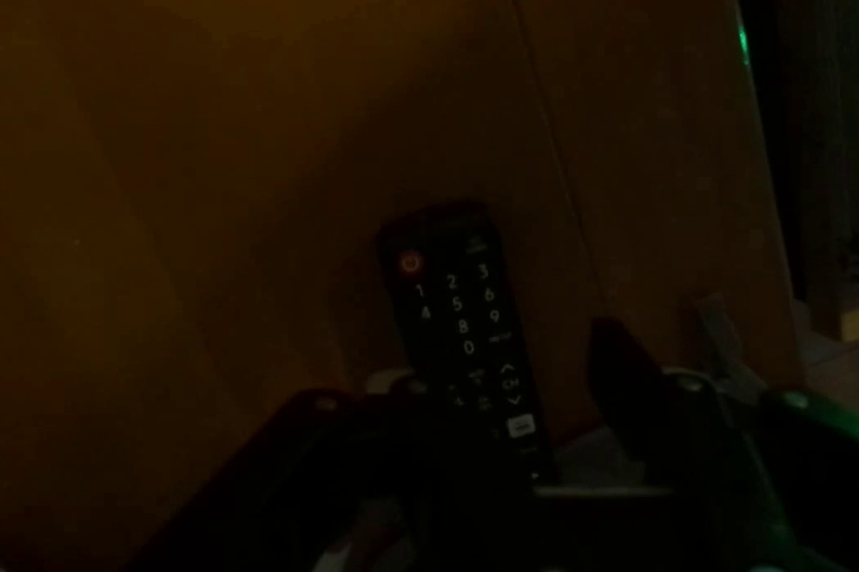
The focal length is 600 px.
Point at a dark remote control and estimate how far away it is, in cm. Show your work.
Pixel: (437, 245)
Edge pixels: (412, 364), (522, 337)
Size in pixels = √((522 − 412)² + (364 − 337)²) = 113 px
Actual size ≈ 4.0 cm
Distance from the camera = focal length × actual size / size in pixels = 600 × 4.0 / 113 = 21.2 cm
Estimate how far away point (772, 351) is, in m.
0.265
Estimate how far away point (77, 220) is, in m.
0.216
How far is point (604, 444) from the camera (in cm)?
26.0
